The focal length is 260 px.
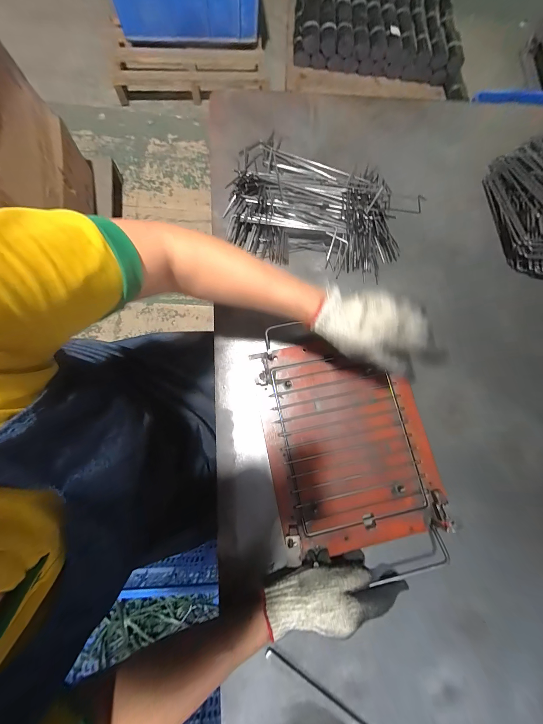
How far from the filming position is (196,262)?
0.899 ft

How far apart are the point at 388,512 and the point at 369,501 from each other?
29mm

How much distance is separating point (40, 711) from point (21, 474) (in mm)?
201

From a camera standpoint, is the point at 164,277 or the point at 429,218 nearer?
the point at 164,277

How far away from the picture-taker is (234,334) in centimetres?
44.1

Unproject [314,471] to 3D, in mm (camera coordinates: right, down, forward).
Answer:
(63, 163, 391)

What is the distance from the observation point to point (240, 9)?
1318 millimetres

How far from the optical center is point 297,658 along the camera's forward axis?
34.2 cm

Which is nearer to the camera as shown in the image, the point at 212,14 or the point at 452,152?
the point at 452,152

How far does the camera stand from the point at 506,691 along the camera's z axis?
359 mm

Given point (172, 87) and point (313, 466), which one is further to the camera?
point (172, 87)

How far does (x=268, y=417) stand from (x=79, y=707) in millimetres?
332

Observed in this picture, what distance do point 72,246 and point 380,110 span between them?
2.377 feet

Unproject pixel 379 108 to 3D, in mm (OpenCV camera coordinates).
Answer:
(239, -556, 581)

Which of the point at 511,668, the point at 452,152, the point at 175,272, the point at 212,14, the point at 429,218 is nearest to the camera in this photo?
the point at 175,272

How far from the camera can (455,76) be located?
1.480 meters

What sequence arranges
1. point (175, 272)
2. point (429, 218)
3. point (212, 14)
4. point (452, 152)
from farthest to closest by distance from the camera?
point (212, 14) → point (452, 152) → point (429, 218) → point (175, 272)

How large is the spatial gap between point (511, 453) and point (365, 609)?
1.135 ft

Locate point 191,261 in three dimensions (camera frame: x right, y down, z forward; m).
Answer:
(-0.082, -0.103, 0.271)

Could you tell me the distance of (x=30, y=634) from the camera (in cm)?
18.6

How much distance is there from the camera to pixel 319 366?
426mm

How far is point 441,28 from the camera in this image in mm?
1452

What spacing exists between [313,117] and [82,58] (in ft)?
5.987
